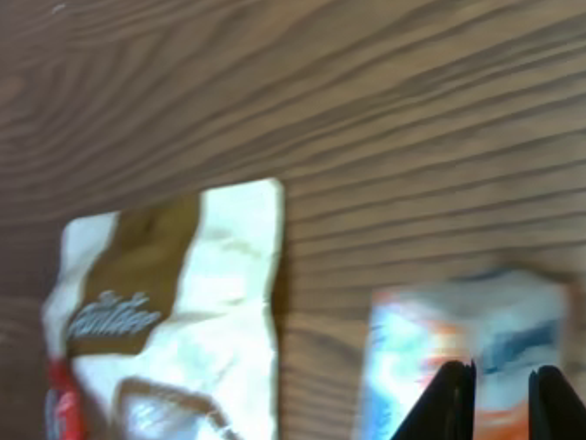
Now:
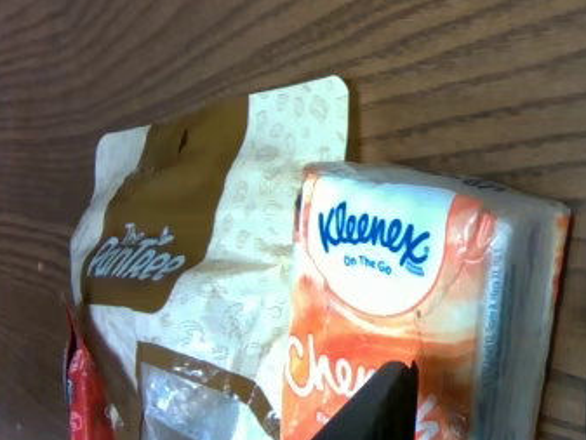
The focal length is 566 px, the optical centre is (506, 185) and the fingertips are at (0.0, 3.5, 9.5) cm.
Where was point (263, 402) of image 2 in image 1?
[220, 414]
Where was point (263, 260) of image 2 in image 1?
[220, 310]
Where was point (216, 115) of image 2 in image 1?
[177, 206]
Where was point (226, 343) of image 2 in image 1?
[193, 373]
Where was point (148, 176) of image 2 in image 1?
[118, 254]
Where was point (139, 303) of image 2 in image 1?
[121, 350]
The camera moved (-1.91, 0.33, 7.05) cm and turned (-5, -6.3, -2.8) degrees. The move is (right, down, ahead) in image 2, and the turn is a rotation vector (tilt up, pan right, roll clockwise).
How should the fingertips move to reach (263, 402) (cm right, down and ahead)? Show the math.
In image 1: (220, 414)
Lens distortion: small
Without the rotation = (220, 414) rotated by (5, 6.3, 2.8) degrees = (292, 338)
Disparity in y = 338 - 402 = -64 px
Pixels from centre = 338 - 185 = 153 px
Depth = (focal length · move down - pixels from centre · move ahead) / disparity = (566 · 0.33 - 153 · 7.05) / (-64) = (186.78 - 1078.65) / (-64) = -891.87 / (-64) = 13.9 cm
Right of the camera = (x - centre x) · depth / focal length = (263 - 506) · 13.9 / 566 = -6.0 cm
Down from the camera = (y - centre y) · depth / focal length = (402 - 185) · 13.9 / 566 = 5.3 cm
From the fingertips = (right, down, depth) - fingertips = (-6.0, 5.3, 13.9) - (0.0, 3.5, 9.5) = (-6.0, 1.8, 4.4) cm
If I closed now, would that point be between the fingertips? no
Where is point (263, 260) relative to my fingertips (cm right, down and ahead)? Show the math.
In image 1: (220, 310)
Lens distortion: small
Without the rotation = (220, 310) rotated by (5, 6.3, 2.8) degrees = (293, 243)
Disparity in x = 293 - 263 = 30 px
Pixels from centre = 293 - 506 = -213 px
Depth = (focal length · move right - pixels from centre · move ahead) / disparity = (566 · (-1.91) - (-213) · 7.05) / 30 = (-1081.06 - (-1501.65)) / 30 = 420.59 / 30 = 14.0 cm
Right of the camera = (x - centre x) · depth / focal length = (263 - 506) · 14.0 / 566 = -6.0 cm
Down from the camera = (y - centre y) · depth / focal length = (260 - 185) · 14.0 / 566 = 1.9 cm
From the fingertips = (right, down, depth) - fingertips = (-6.0, 1.9, 14.0) - (0.0, 3.5, 9.5) = (-6.0, -1.6, 4.5) cm
If I closed now, would that point be between the fingertips? no
